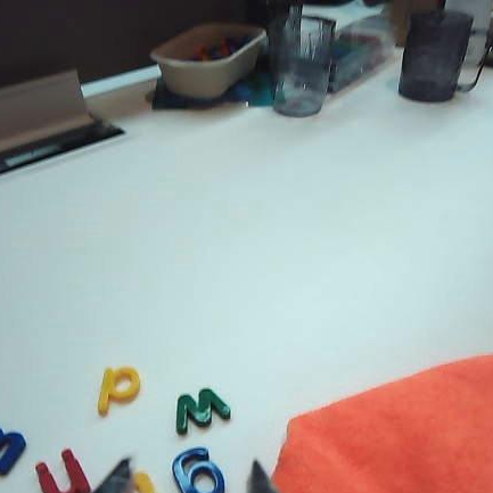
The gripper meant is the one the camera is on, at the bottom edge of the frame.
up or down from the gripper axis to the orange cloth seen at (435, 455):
down
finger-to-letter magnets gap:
0.24 meters
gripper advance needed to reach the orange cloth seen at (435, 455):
0.12 meters
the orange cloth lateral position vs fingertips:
right: 0.11 meters
